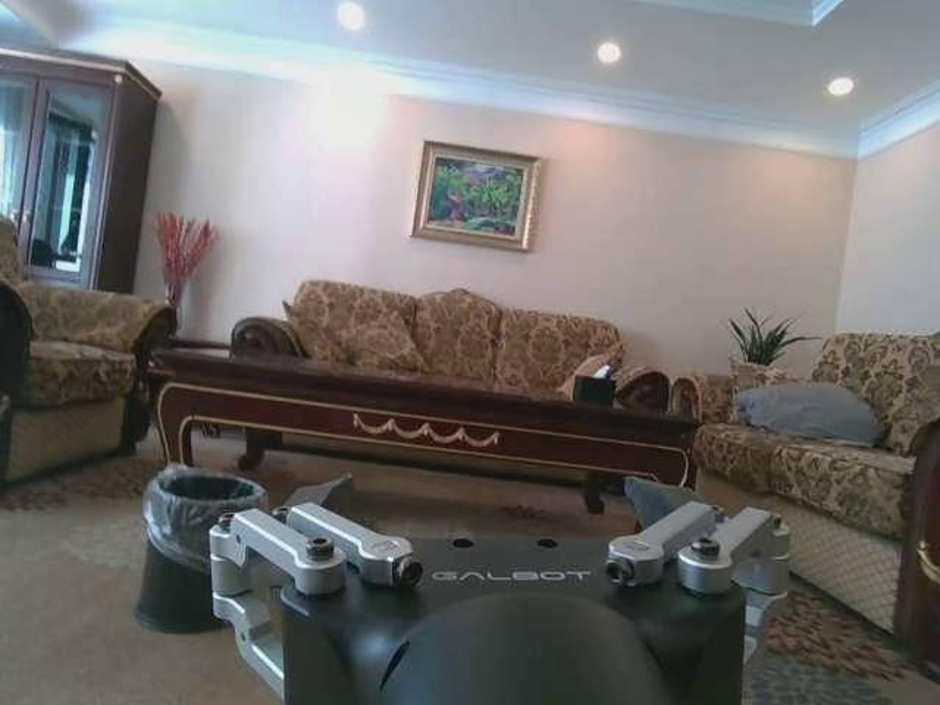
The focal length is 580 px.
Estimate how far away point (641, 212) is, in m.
3.905
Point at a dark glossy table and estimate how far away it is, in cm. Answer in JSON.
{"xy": [428, 419], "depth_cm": 178.9}
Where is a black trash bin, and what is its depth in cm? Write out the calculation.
Location: (193, 536)
Opposite edges: (179, 632), (210, 473)
Span in the image = sqrt((210 - 179)^2 + (632 - 473)^2) = 162 px
True span: about 33.6 cm
Distance = focal length * true span / span in the image = 580 * 33.6 / 162 = 120.3 cm
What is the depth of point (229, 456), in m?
2.670
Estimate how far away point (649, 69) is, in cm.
356.7
